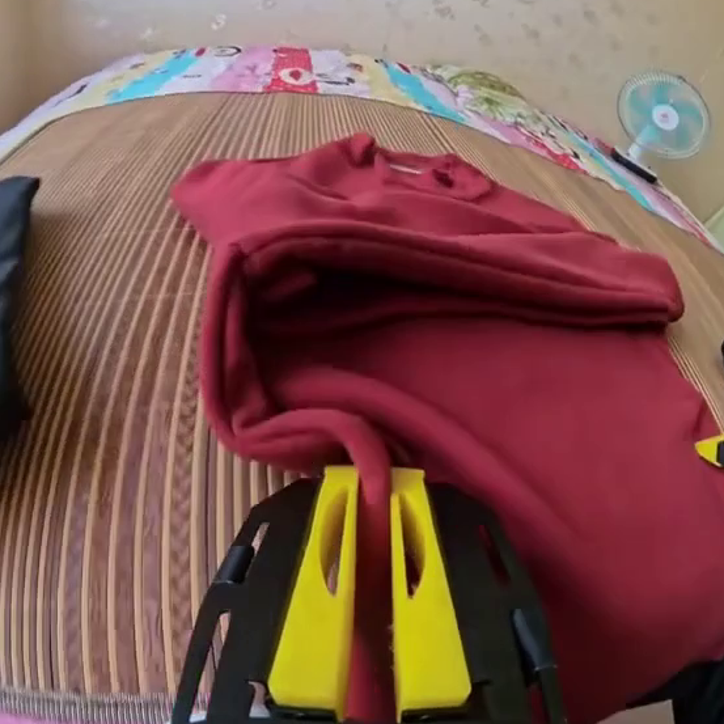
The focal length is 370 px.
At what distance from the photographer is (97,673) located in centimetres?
8.8

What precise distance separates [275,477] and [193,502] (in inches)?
1.53

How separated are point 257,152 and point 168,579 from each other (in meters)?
0.43

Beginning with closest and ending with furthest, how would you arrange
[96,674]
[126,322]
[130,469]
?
[96,674] < [130,469] < [126,322]

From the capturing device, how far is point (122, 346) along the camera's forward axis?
195 millimetres

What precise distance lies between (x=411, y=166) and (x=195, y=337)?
1.111 feet

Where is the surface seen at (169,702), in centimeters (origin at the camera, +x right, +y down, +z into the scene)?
(-7.9, 12.1, 8.8)

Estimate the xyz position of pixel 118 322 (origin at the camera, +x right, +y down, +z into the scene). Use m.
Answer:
(-0.150, -0.033, 0.207)

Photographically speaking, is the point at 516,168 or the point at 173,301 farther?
the point at 516,168

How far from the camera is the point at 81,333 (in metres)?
0.20

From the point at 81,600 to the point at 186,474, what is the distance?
75 mm

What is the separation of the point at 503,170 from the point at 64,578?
28.04 inches

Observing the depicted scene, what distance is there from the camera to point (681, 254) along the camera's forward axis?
2.121ft

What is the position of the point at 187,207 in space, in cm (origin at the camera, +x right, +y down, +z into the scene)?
(-14.0, -13.4, 28.3)

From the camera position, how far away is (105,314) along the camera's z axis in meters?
0.21

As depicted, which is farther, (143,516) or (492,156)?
(492,156)

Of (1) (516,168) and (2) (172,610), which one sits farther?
(1) (516,168)

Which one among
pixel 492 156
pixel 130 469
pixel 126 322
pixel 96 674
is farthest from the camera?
pixel 492 156

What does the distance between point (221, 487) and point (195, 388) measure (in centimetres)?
5.9

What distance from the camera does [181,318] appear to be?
0.21 meters

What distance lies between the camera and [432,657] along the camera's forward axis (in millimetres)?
53

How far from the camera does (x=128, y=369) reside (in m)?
0.18

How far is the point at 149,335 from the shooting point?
0.20 meters
